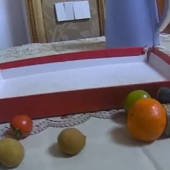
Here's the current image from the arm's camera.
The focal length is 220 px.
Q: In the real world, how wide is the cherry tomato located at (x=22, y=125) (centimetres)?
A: About 2.5 centimetres across.
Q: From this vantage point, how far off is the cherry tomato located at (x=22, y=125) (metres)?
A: It's 0.243 metres away.
